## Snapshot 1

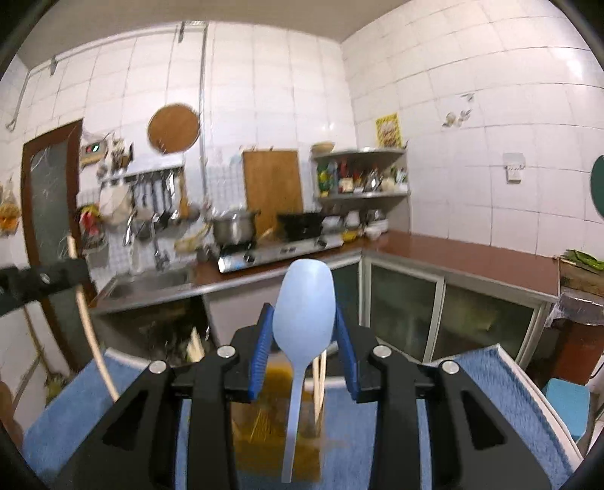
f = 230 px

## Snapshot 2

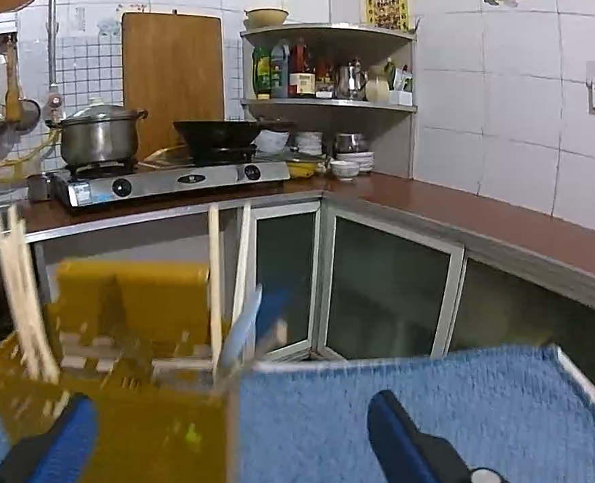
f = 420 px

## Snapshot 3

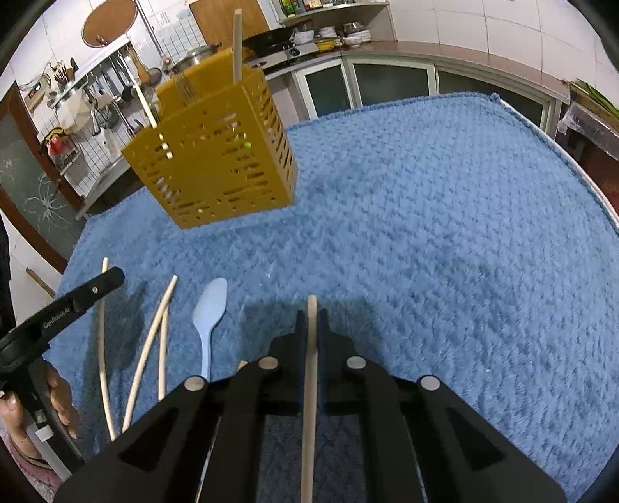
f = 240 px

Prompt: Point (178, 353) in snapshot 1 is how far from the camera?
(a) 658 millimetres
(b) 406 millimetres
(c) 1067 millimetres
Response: (c) 1067 millimetres

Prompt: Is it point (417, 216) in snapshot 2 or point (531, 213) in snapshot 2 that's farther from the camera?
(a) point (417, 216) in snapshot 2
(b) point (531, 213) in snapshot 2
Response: (b) point (531, 213) in snapshot 2

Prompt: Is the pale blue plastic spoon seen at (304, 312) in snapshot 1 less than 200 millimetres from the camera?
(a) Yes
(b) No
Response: (a) Yes

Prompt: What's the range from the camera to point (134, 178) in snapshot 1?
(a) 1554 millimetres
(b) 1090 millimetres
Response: (b) 1090 millimetres

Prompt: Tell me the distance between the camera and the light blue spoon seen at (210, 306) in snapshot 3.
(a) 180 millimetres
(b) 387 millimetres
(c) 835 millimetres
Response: (a) 180 millimetres

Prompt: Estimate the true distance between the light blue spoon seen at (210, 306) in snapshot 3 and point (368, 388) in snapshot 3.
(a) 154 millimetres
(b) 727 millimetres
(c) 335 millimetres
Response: (a) 154 millimetres

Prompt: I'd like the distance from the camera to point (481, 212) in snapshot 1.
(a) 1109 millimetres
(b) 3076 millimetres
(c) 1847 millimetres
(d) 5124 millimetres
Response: (a) 1109 millimetres

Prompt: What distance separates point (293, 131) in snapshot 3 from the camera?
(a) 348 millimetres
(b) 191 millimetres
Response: (a) 348 millimetres

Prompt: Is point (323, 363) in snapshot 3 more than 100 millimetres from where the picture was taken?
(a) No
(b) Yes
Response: (a) No

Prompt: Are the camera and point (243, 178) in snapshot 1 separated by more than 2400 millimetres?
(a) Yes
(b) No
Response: (b) No

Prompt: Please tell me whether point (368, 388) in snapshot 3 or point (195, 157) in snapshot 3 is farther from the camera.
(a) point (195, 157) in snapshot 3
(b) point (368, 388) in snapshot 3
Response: (a) point (195, 157) in snapshot 3

